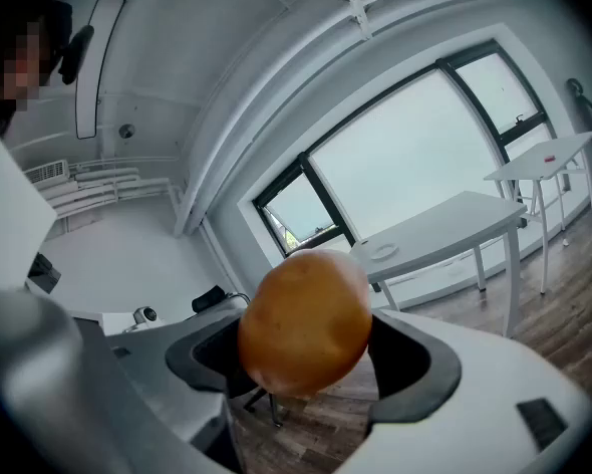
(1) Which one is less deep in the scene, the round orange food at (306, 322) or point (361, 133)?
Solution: The round orange food at (306, 322).
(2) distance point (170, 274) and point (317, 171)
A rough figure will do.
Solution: 2326 millimetres.
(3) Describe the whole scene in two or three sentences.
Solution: A gripper holds a rounded, orange-brown object that looks like a fruit or a bread roll, seen up close through a wide-angle lens. Behind it is a tilted view of a white room with large dark-framed windows, white tables and a wood-look floor. Part of a person with a blurred face is visible in the upper left corner.
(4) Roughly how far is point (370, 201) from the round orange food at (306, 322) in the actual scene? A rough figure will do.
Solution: 1489 millimetres.
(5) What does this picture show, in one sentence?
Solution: It shows a gripper holding a rounded orange-brown object in a bright white room with white tables and large windows.
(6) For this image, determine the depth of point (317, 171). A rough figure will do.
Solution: 1449 millimetres.
